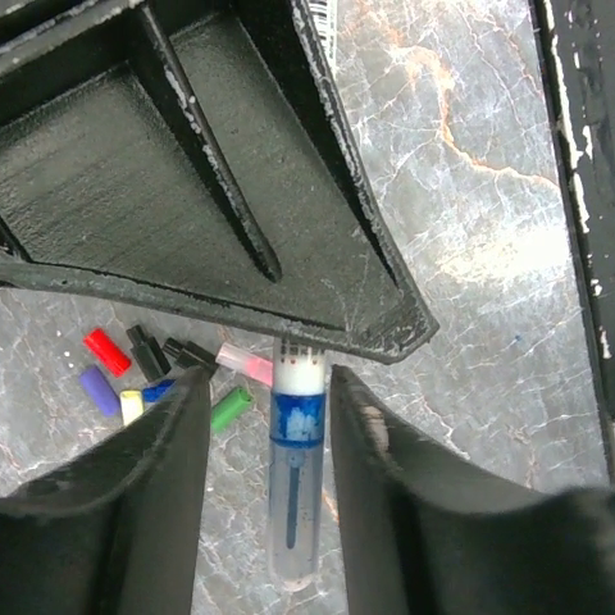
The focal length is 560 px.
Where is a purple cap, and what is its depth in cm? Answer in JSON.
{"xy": [92, 378], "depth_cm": 33.0}
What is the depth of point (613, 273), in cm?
28.1
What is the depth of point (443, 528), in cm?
4.7
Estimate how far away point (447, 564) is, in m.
0.052
